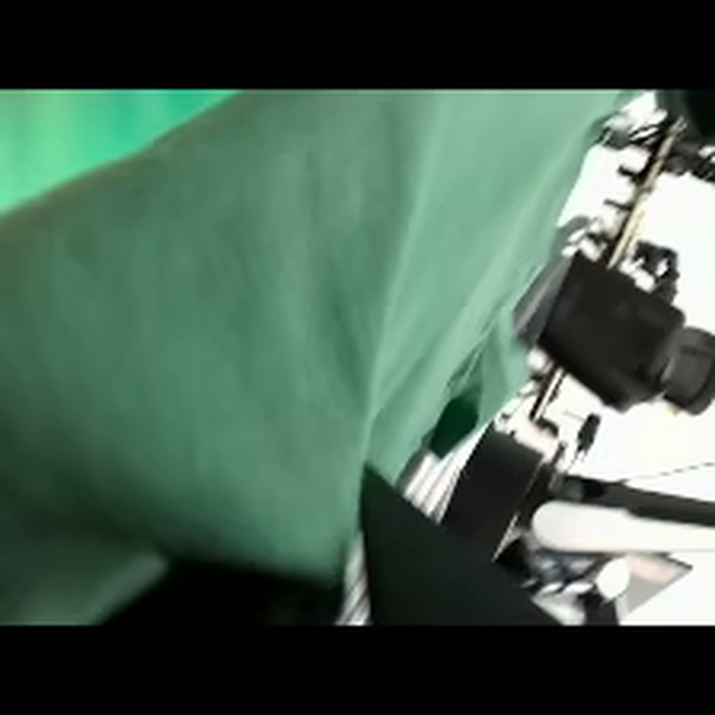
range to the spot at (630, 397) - 2.1 meters.
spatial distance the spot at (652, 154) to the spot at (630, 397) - 1.0 meters.
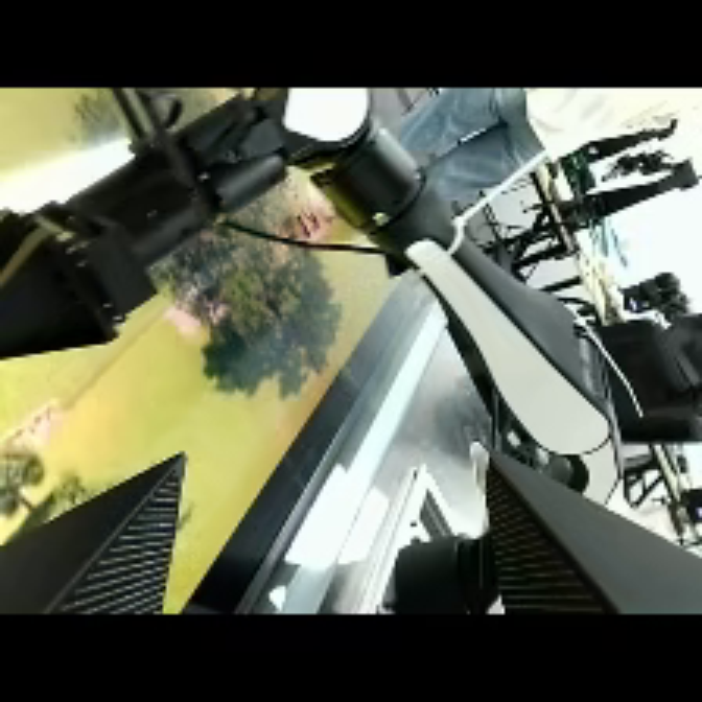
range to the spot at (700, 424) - 1.9 meters.
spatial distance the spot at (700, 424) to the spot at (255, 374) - 1.6 meters.
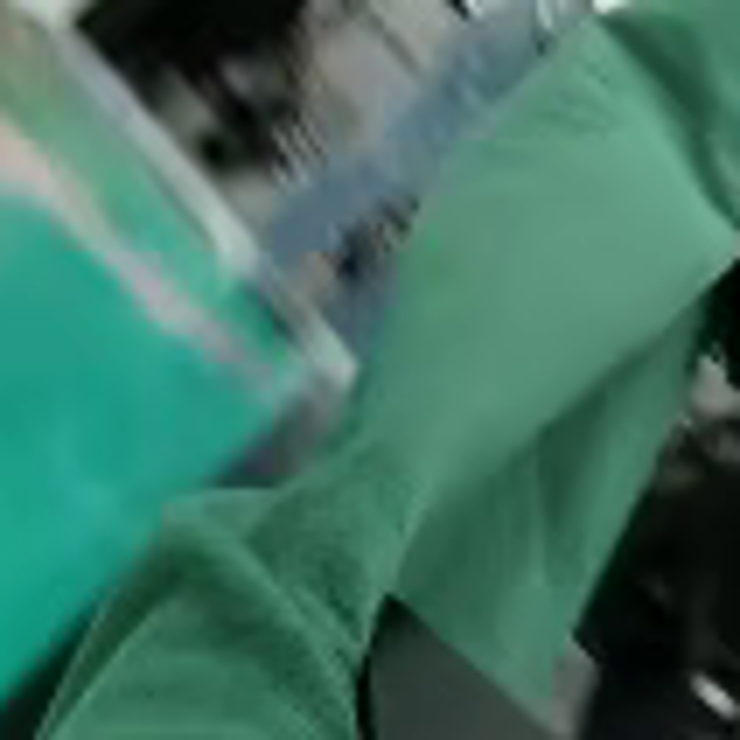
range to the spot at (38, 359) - 1.0 meters.
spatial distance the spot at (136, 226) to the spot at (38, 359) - 0.2 meters.
